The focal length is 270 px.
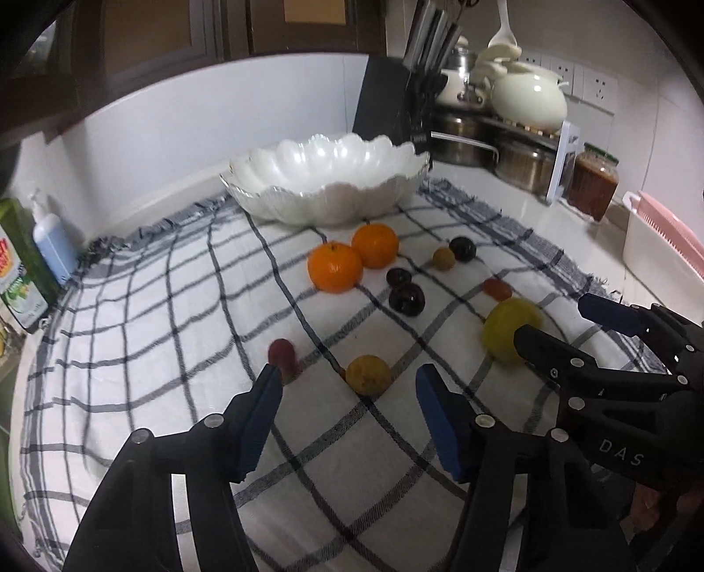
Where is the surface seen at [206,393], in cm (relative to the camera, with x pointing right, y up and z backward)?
(-10.4, -6.8, -16.9)

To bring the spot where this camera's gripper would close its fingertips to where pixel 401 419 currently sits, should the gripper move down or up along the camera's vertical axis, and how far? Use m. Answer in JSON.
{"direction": "down", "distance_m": 0.040}

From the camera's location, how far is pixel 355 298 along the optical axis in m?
0.231

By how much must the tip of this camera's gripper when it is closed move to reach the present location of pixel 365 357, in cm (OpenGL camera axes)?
(1.0, -0.1, -3.5)

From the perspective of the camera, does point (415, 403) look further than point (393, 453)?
Yes

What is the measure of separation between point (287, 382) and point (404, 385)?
0.079m

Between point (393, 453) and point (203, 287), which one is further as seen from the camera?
point (203, 287)

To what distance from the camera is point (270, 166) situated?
405 mm

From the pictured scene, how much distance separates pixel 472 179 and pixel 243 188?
41.3 centimetres

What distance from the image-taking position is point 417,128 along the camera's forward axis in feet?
1.331

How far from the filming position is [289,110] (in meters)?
0.426

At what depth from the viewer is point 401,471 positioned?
13.1cm

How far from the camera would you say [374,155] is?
41.8cm

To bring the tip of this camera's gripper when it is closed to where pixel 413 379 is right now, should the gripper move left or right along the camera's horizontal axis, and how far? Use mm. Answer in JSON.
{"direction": "right", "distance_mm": 44}

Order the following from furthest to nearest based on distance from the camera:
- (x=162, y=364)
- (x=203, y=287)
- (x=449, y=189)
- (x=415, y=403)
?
(x=449, y=189), (x=203, y=287), (x=162, y=364), (x=415, y=403)

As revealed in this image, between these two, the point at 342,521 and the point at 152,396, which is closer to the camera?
the point at 342,521

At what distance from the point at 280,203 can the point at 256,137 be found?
29.0 centimetres

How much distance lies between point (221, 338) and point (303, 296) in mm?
81

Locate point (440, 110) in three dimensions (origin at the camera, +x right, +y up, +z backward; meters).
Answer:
(0.192, 0.395, -0.443)

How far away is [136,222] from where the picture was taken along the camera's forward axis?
0.353 m

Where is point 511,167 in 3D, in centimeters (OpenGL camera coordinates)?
(32.3, 26.2, -42.3)

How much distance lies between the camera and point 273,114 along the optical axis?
1.356ft

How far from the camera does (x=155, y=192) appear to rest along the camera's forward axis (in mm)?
363

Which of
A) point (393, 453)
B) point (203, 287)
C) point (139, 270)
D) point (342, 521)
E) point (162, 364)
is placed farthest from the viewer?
point (139, 270)

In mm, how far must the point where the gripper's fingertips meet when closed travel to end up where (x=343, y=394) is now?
48

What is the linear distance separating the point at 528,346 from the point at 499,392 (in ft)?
0.179

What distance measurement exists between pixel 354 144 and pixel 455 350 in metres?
0.405
